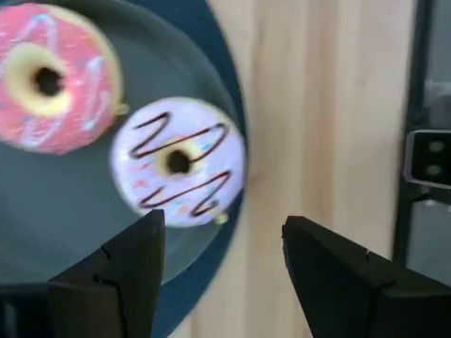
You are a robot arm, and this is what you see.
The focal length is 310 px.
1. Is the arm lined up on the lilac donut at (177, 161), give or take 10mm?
no
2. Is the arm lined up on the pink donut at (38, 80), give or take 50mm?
no
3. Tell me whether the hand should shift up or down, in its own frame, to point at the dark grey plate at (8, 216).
down
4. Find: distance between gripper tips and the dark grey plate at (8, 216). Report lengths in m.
around 0.149m
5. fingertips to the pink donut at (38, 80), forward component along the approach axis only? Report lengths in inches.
around 3.0in
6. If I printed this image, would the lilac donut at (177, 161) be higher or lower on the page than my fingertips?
higher
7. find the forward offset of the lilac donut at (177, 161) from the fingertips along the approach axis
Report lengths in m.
around 0.081m
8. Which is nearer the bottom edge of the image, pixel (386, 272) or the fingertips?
pixel (386, 272)
